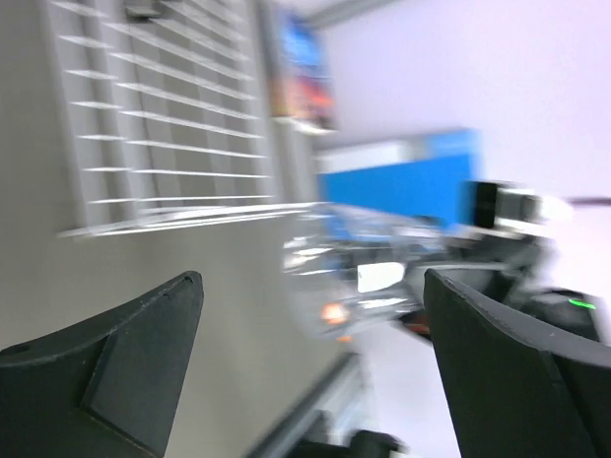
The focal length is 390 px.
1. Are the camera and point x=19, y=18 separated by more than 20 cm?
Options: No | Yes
Yes
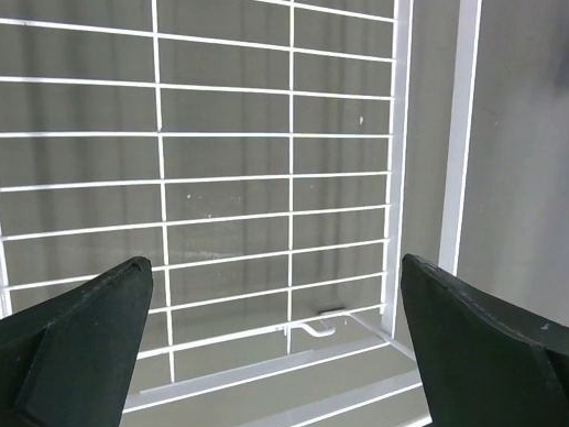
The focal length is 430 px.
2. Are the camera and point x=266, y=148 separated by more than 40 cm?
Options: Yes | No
No
